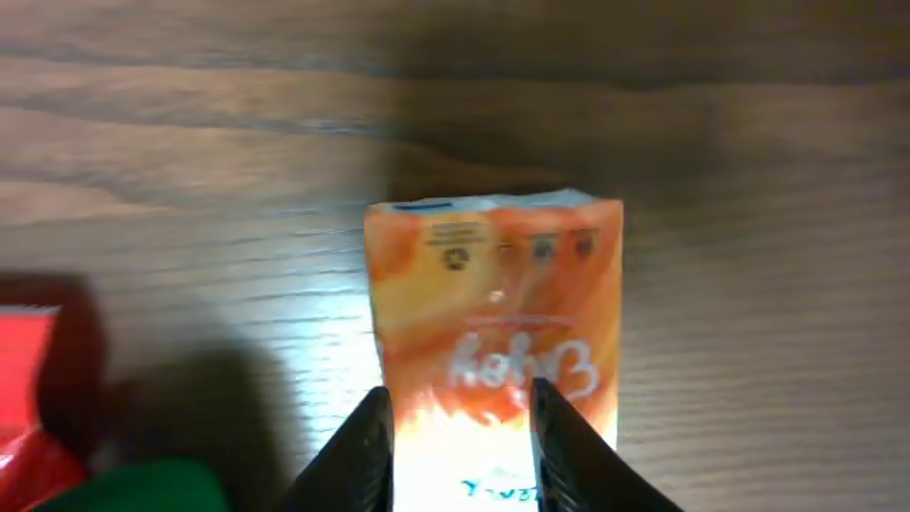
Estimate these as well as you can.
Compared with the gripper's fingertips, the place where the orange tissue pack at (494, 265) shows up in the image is higher.
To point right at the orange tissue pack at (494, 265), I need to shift 0.009 m to the right and 0.030 m up.
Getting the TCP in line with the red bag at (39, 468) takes 0.107 m to the left and 0.029 m down.
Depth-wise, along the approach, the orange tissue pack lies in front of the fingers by 0.013 m.
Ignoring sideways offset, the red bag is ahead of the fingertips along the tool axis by 0.013 m.
